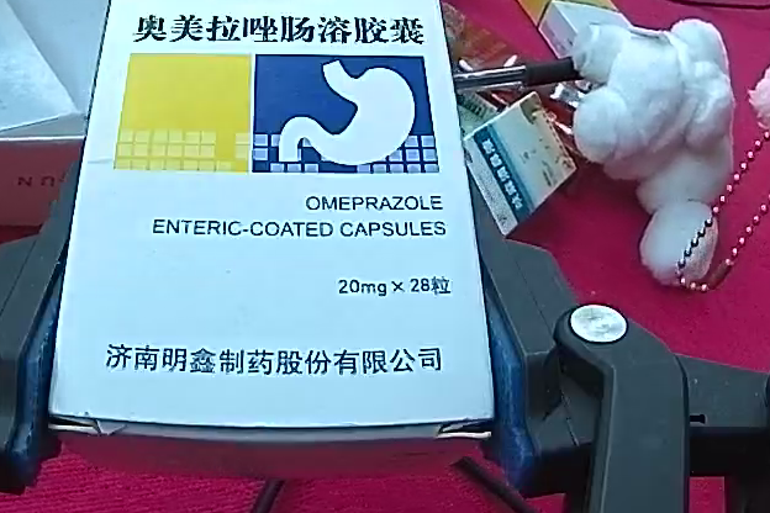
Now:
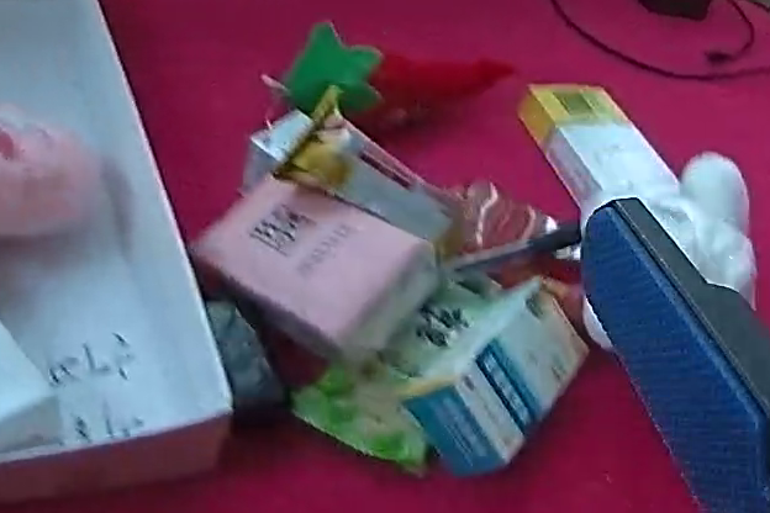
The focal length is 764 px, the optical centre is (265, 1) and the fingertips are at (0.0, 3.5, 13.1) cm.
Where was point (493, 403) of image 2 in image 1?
[489, 178]
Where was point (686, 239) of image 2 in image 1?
[666, 62]
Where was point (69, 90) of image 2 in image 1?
out of view
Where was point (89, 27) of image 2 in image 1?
out of view
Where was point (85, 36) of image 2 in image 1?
out of view
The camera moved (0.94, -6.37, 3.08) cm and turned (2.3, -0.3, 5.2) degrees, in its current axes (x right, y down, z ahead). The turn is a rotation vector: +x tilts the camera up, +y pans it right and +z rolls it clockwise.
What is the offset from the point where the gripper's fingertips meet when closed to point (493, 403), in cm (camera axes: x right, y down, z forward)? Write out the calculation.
Same point in image 1: (489, 178)
Lens distortion: too large to triangulate
Depth ≈ 20.8 cm
Right of the camera ≈ 7.1 cm
Down from the camera ≈ 12.6 cm
Offset = (right, down, depth) - fingertips = (7.1, 12.6, 20.8) - (0.0, 3.5, 13.1) = (7.1, 9.1, 7.7) cm
If I closed now, would that point be between the fingertips? no
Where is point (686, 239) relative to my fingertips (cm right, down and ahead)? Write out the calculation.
Same point in image 1: (666, 62)
Lens distortion: too large to triangulate
Depth ≈ 22.8 cm
Right of the camera ≈ 14.7 cm
Down from the camera ≈ 8.3 cm
Offset = (right, down, depth) - fingertips = (14.7, 8.3, 22.8) - (0.0, 3.5, 13.1) = (14.7, 4.8, 9.7) cm
If I closed now, would that point be between the fingertips? no
